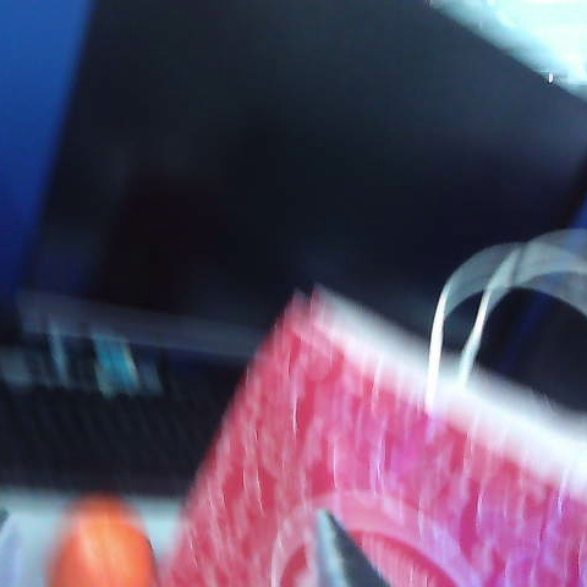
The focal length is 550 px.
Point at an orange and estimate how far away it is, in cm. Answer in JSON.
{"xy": [105, 550], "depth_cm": 37.4}
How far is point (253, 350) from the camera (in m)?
0.572
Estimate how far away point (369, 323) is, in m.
0.623
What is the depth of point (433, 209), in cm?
58.3
